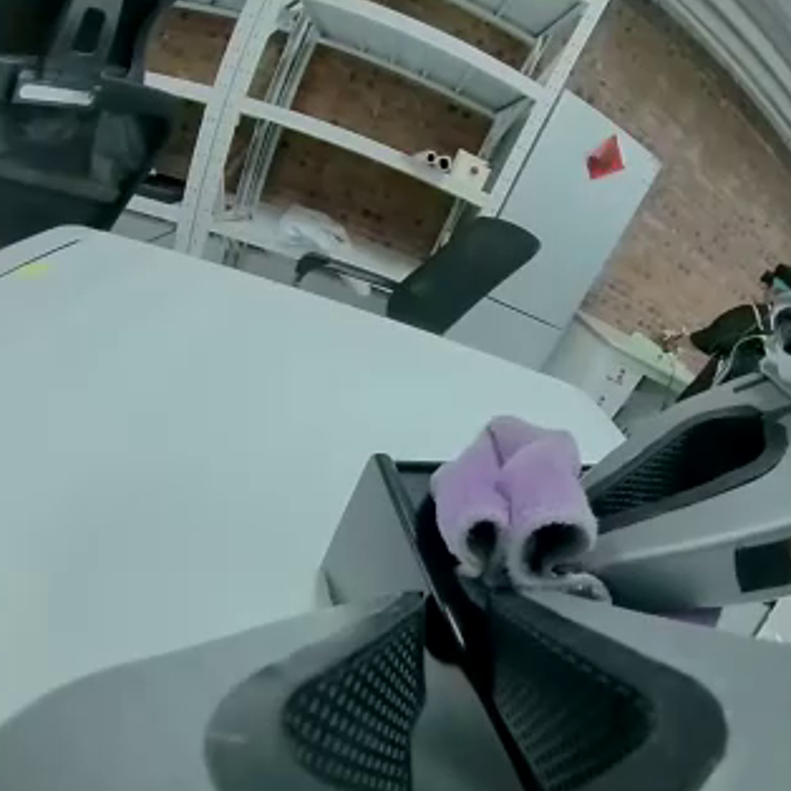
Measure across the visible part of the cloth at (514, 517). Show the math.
Actual size ≈ 4.1 cm
Edge pixels: (441, 535), (588, 500)
Apparent size = sqrt((588 - 441)^2 + (535 - 500)^2) = 151 px
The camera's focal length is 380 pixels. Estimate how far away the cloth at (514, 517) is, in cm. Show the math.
Distance = focal length * actual size / apparent size = 380 * 4.1 / 151 = 10.3 cm
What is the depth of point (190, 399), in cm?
23.3
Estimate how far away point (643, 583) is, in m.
0.105
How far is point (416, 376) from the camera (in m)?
0.414
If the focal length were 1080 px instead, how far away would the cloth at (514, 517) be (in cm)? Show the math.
Distance = focal length * actual size / apparent size = 1080 * 4.1 / 151 = 29.3 cm
